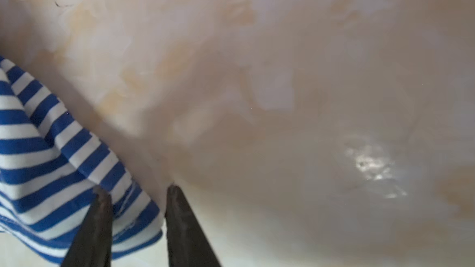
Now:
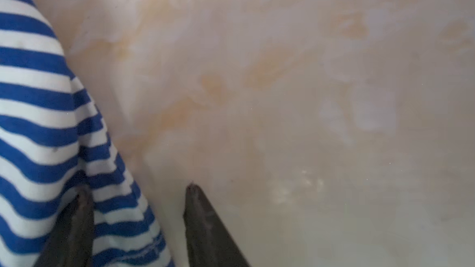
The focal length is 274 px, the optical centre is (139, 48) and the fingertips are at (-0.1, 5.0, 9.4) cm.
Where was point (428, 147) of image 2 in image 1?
[324, 120]
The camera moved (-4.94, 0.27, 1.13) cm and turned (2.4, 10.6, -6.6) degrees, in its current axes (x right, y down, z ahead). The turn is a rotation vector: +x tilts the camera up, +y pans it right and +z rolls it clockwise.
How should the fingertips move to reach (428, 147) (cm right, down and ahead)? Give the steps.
In image 1: (324, 120)
Lens distortion: small
With the camera's turn undone = (324, 120) rotated by (-2.4, -10.6, 6.6) degrees = (251, 141)
Disparity in x = 251 − 428 = -177 px
Pixels from centre = 251 − 139 = 112 px
Depth = (focal length × move right − pixels from centre × move ahead) ÷ disparity = (274 × (-4.94) − 112 × 1.13) ÷ (-177) = (-1353.56 − 126.56) ÷ (-177) = -1480.12 ÷ (-177) = 8.4 cm
Right of the camera ≈ 8.9 cm
Down from the camera ≈ 2.8 cm
From the fingertips = (right, down, depth) − fingertips = (8.9, 2.8, 8.4) − (-0.1, 5.0, 9.4) = (9.0, -2.2, -1.0) cm
Is that point where the fingertips would close? no
